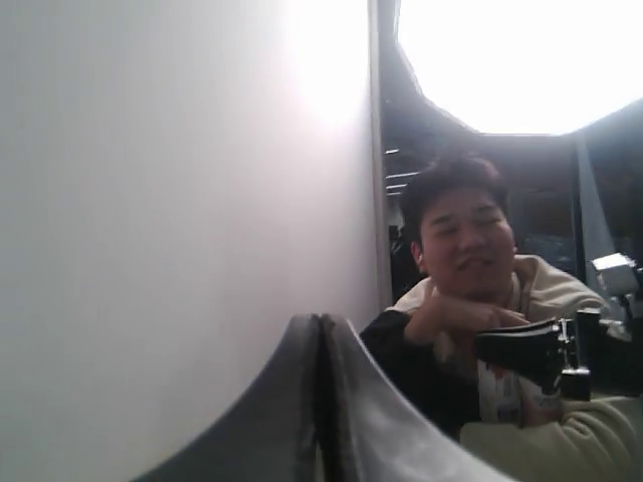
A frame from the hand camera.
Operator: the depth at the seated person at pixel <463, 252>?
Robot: 0.771 m
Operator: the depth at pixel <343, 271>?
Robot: 1.378 m
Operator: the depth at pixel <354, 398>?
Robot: 0.080 m
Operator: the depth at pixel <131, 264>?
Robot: 0.789 m
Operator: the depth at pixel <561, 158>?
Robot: 1.860 m
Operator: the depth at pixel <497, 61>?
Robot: 1.384 m
